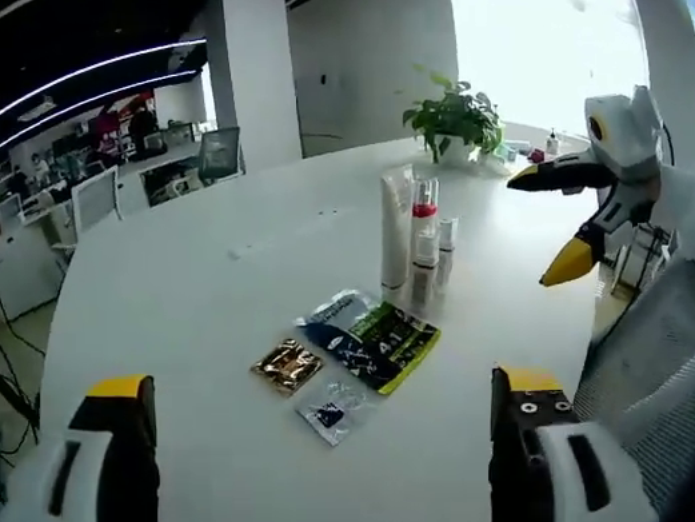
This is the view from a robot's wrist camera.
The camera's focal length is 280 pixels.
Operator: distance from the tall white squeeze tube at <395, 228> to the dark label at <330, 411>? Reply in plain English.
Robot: The 3D distance between the tall white squeeze tube at <395, 228> and the dark label at <330, 411> comes to 21.5 centimetres.
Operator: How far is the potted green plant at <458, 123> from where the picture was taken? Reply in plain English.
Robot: Relative to the camera, the potted green plant at <458, 123> sits at a depth of 86.6 centimetres.
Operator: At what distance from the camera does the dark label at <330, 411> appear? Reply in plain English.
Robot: The distance from the camera to the dark label at <330, 411> is 25.7 centimetres.
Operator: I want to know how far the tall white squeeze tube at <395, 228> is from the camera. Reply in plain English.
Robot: From the viewpoint of this photo, the tall white squeeze tube at <395, 228> is 32.7 centimetres away.
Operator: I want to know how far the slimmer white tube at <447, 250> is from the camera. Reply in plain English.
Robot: The slimmer white tube at <447, 250> appears at a camera distance of 35.3 centimetres.
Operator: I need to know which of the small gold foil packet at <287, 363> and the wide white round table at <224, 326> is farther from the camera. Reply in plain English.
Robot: Of the small gold foil packet at <287, 363> and the wide white round table at <224, 326>, the more distant from the viewpoint is the wide white round table.
